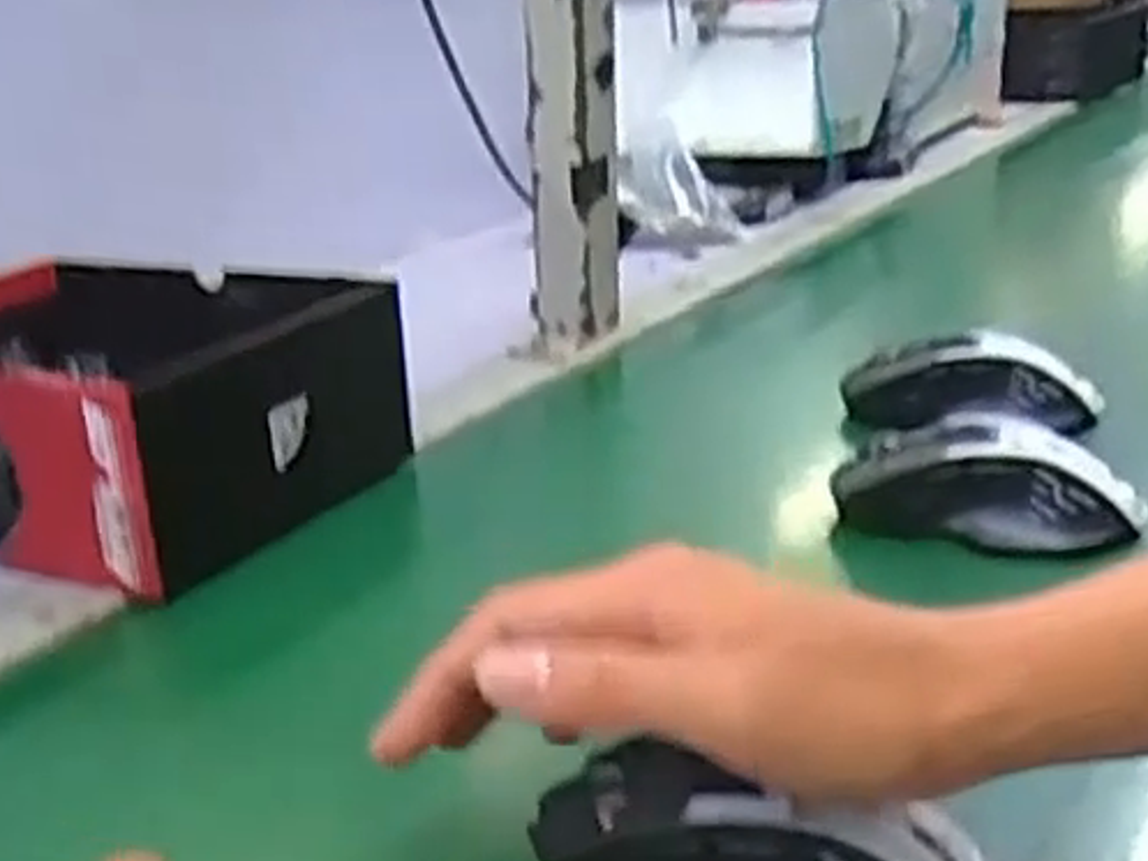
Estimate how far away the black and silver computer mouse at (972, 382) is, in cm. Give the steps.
Edge pixels: (839, 383), (1099, 391)
True span ≈ 12.5 cm
Span in the image = √((1099 − 839)² + (391 − 383)²) = 260 px
Focal length ≈ 1470 px
Depth = focal length × true span ÷ span in the image = 1470 × 12.5 ÷ 260 = 70.7 cm
